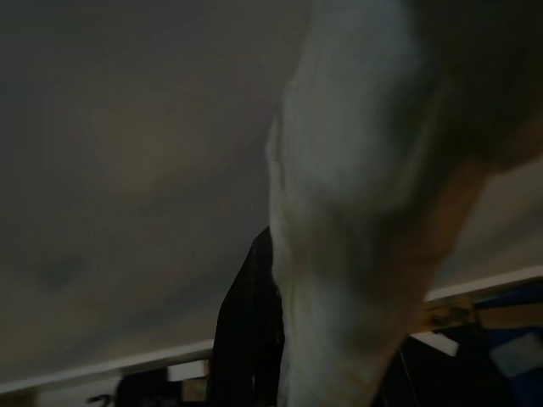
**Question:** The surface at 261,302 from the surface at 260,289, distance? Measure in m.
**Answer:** ~0.003 meters

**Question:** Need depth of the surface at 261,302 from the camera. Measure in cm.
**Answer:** Roughly 7.1 centimeters.

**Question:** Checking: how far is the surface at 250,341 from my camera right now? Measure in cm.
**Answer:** Its depth is about 6.7 centimeters.

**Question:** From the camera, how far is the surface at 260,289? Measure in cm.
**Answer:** It's about 7.3 centimeters away.

